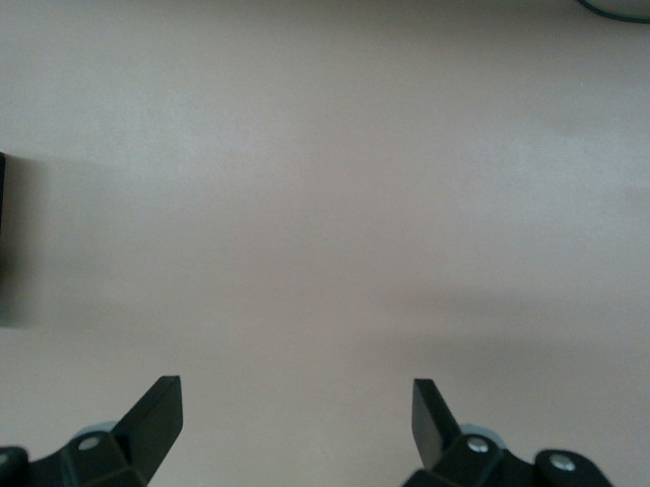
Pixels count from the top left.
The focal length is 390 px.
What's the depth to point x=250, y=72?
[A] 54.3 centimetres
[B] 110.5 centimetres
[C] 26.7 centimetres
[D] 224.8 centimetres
A
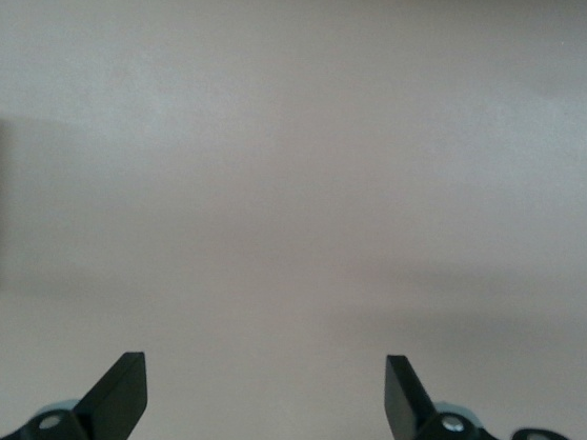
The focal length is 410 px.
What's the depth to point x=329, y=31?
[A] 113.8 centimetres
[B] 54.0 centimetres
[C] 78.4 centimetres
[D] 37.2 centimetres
B
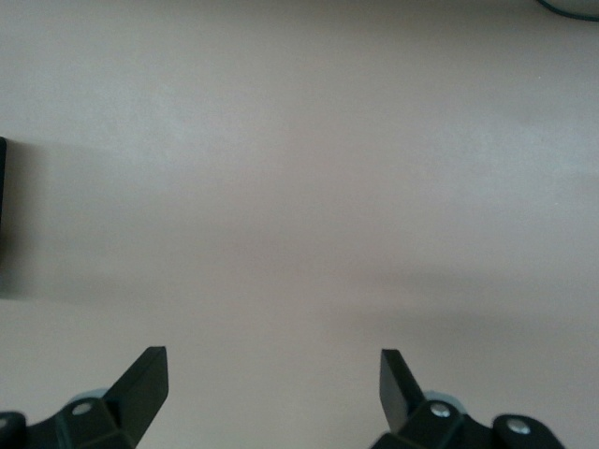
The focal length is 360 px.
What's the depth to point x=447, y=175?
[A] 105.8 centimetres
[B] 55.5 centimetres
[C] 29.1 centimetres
B
